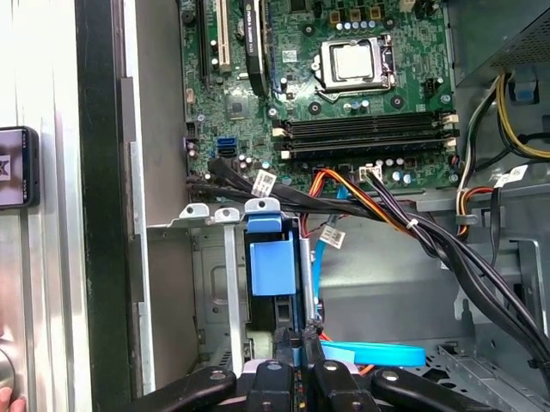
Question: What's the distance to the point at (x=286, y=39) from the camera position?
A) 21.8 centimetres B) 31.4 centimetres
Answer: B

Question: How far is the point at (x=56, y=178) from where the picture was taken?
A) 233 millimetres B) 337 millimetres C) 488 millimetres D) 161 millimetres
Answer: B

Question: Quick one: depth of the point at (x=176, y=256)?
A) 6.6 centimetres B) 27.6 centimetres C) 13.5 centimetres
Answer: B

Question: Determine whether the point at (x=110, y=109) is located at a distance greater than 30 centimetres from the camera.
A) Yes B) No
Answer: B

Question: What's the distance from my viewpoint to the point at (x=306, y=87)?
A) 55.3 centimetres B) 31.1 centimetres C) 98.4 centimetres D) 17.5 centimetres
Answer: B

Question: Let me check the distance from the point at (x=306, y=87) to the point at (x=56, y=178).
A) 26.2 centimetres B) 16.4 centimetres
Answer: A

